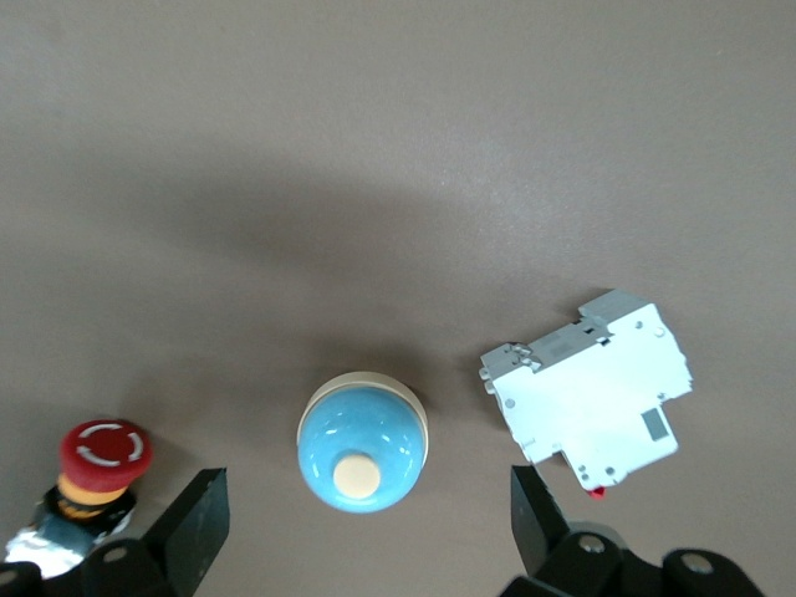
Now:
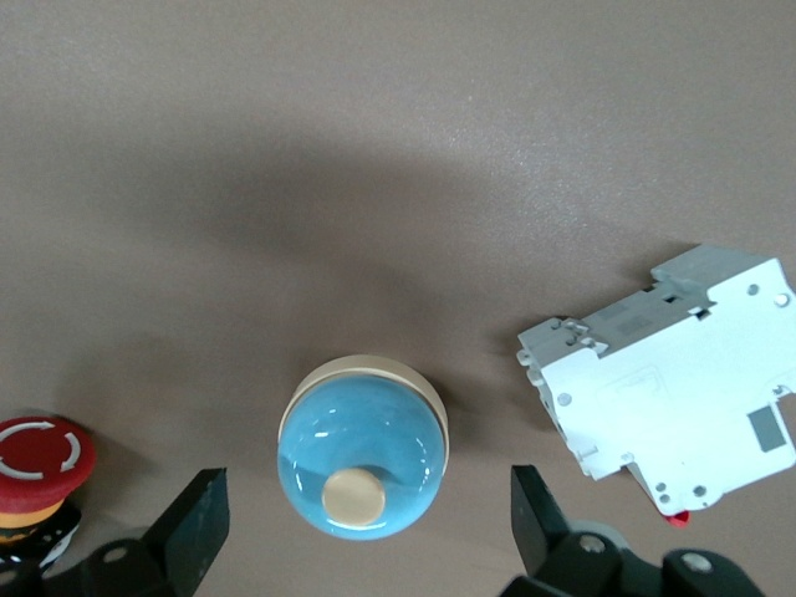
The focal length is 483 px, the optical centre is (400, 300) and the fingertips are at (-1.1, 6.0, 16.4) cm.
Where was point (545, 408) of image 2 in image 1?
[499, 411]
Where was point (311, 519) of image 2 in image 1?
[324, 498]
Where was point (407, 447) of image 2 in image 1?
[396, 441]
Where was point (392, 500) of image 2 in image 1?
[385, 482]
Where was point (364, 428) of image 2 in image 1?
[364, 426]
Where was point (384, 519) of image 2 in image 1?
[380, 496]
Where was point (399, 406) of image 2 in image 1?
[390, 409]
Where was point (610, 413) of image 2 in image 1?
[542, 413]
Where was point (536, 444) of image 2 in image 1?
[492, 437]
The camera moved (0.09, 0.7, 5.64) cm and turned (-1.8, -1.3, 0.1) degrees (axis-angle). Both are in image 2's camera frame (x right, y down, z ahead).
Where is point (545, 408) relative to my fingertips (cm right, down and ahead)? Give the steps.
Match in image 1: (499, 411)
Lens distortion: small
Without the rotation = (499, 411) rotated by (1.8, 1.3, -0.1) degrees = (510, 395)
Shift in x = 510 - 545 = -35 px
Pixels from centre = 510 - 400 = 110 px
Depth = (focal length * move right - pixels from centre * move ahead) / shift = (483 * 0.09 - 110 * 5.64) / (-35) = (43.47 - 620.4) / (-35) = -576.93 / (-35) = 16.5 cm
Right of the camera = (x - centre x) * depth / focal length = (545 - 400) * 16.5 / 483 = 5.0 cm
Down from the camera = (y - centre y) * depth / focal length = (408 - 300) * 16.5 / 483 = 3.7 cm
Offset = (right, down, depth) - fingertips = (5.0, 3.7, 16.5) - (-1.1, 6.0, 16.4) = (6.1, -2.3, 0.1) cm
Would closing now pinch that exact spot? no
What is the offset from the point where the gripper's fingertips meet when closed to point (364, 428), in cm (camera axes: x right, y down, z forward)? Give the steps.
Match in image 1: (364, 426)
Lens distortion: small
Without the rotation = (364, 426) rotated by (1.8, 1.3, -0.1) degrees = (375, 410)
Shift in y = 410 - 428 = -18 px
Pixels from centre = 410 - 300 = 110 px
Depth = (focal length * move down - pixels from centre * move ahead) / shift = (483 * 0.7 - 110 * 5.64) / (-18) = (338.1 - 620.4) / (-18) = -282.3 / (-18) = 15.7 cm
Right of the camera = (x - centre x) * depth / focal length = (364 - 400) * 15.7 / 483 = -1.2 cm
Down from the camera = (y - centre y) * depth / focal length = (428 - 300) * 15.7 / 483 = 4.2 cm
Offset = (right, down, depth) - fingertips = (-1.2, 4.2, 15.7) - (-1.1, 6.0, 16.4) = (-0.1, -1.8, -0.7) cm
Would closing now pinch that exact spot? no
